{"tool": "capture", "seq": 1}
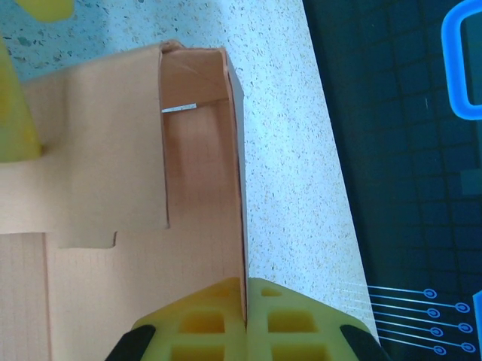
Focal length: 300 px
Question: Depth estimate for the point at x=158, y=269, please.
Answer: About 5.0 in

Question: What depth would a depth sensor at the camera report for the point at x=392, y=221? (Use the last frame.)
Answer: About 17.7 in

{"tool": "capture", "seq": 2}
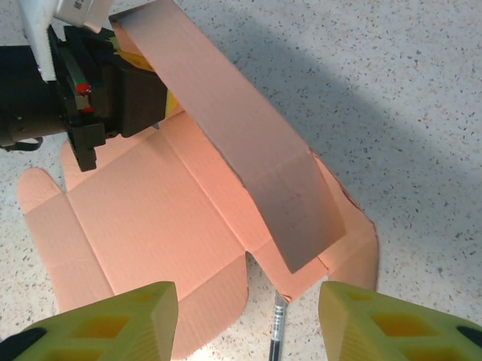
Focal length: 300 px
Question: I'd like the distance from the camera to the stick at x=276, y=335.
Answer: About 9.5 in

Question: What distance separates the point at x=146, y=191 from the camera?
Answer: About 10.9 in

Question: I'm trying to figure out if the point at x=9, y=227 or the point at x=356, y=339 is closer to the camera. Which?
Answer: The point at x=356, y=339

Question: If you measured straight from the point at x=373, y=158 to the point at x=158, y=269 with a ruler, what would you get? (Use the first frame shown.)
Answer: About 15.3 in

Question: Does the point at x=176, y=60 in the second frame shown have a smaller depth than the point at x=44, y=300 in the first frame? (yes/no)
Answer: No

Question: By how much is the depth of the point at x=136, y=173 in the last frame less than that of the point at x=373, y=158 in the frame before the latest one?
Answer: 5.9 in

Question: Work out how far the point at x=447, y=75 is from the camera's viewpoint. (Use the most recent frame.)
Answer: About 10.4 in

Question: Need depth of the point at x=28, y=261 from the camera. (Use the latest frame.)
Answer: About 11.7 in

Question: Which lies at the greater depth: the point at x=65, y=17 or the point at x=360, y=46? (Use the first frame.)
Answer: The point at x=360, y=46

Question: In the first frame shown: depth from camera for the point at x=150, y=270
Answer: About 5.1 in

